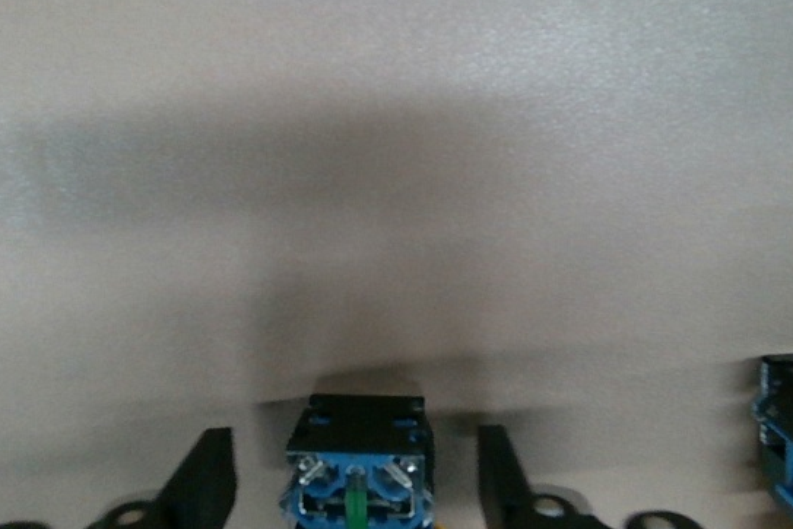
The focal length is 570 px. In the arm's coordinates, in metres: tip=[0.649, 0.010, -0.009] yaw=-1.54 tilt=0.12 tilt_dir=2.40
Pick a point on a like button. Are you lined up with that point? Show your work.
Like button: at (358, 497)
Going straight down, the gripper lands at: (354, 447)
Error right in the picture ~ 0.005 m
Error up in the picture ~ 0.009 m (measured parallel to the ground, though from here the point appears below the landing spot)
Picture right, in the arm's axes = (cos(yaw), sin(yaw)) = (cos(-1.54), sin(-1.54)) = (0.031, -1.000)
Picture up, in the arm's axes = (-sin(yaw), cos(yaw)) = (1.000, 0.031)
Move = error right * picture right + error up * picture up = 0.005 * (0.031, -1.000) + 0.009 * (1.000, 0.031) = (0.009, -0.005) m
New position = tip + move = (0.649, 0.010) + (0.009, -0.005) = (0.658, 0.005) m
Distance to move = sqrt(0.009**2 + (-0.005)**2) = 0.010 m
Lined up (within 0.02 m)? 0.010 < 0.02, so yes
